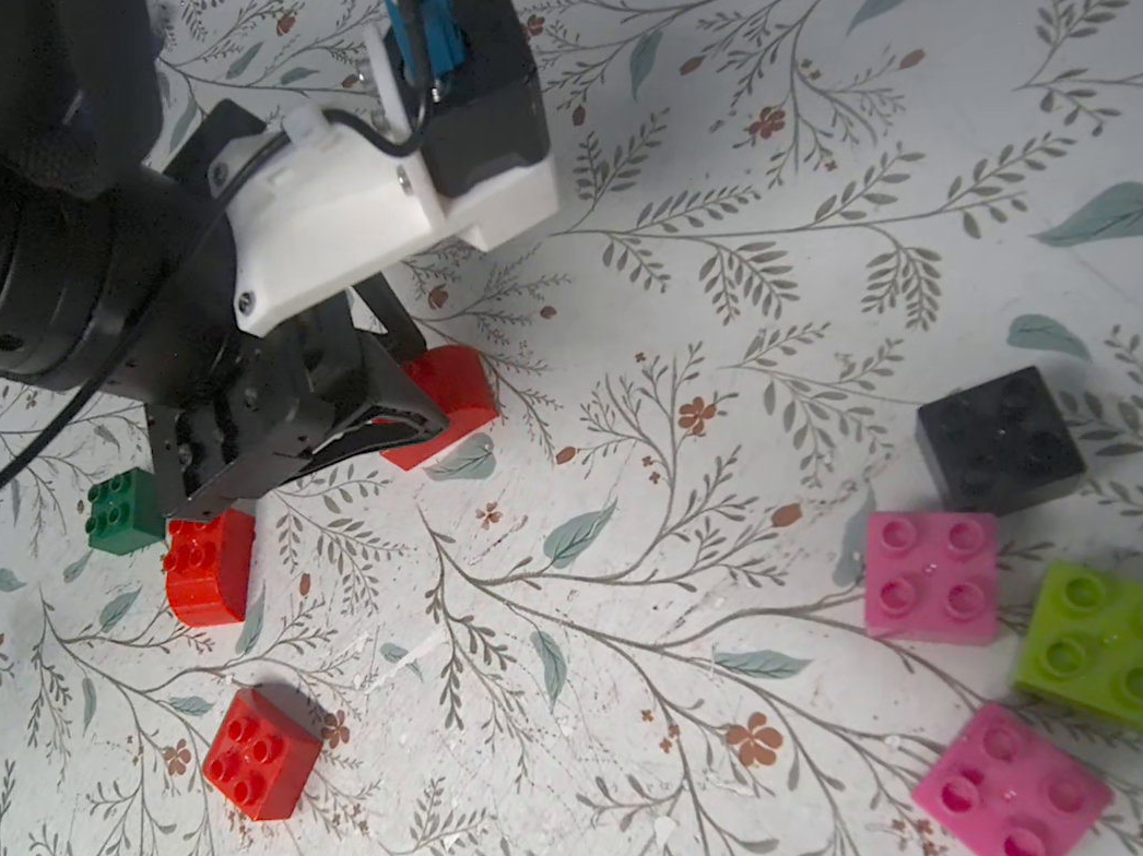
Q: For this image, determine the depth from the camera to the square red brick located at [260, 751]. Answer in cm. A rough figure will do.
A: ~28 centimetres
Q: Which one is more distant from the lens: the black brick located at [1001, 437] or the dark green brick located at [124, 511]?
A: the dark green brick
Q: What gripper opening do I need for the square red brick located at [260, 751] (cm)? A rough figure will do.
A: ~4 centimetres
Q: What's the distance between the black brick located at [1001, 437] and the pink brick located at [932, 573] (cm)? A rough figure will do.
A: ~4 centimetres
